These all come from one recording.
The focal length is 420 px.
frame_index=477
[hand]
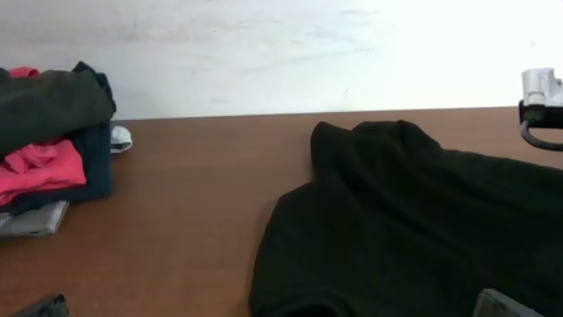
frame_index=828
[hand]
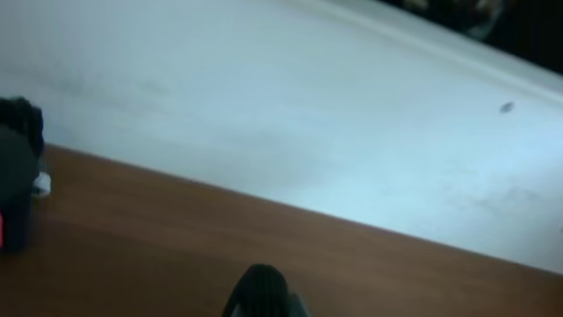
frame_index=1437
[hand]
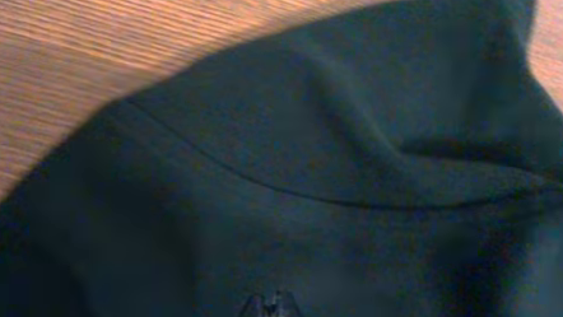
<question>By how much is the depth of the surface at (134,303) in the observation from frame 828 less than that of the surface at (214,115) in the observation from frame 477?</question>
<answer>84mm.</answer>
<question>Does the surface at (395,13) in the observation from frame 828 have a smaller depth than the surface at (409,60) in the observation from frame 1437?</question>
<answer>No.</answer>
